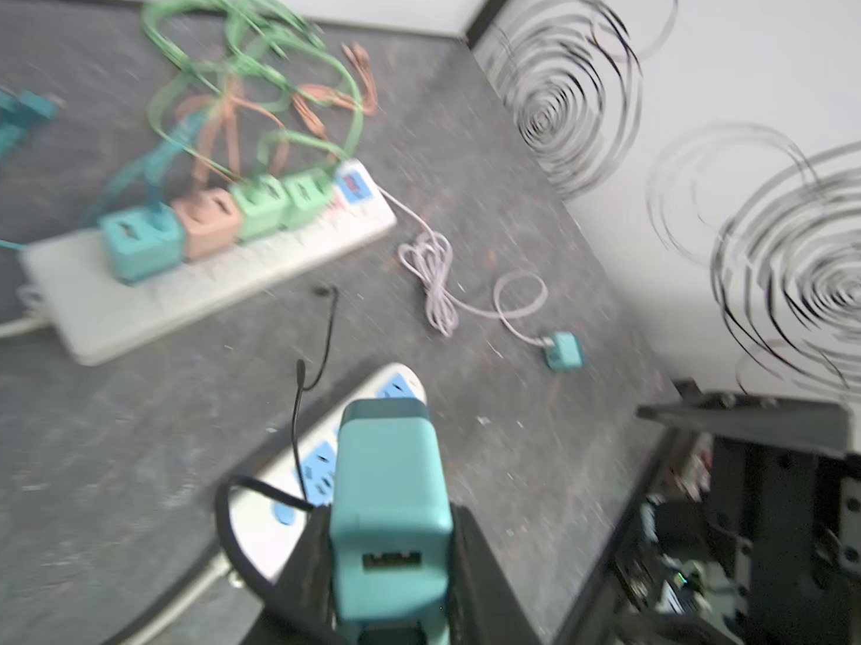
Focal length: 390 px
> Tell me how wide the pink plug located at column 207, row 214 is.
about 3.8cm
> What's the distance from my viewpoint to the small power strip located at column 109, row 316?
about 26.1cm
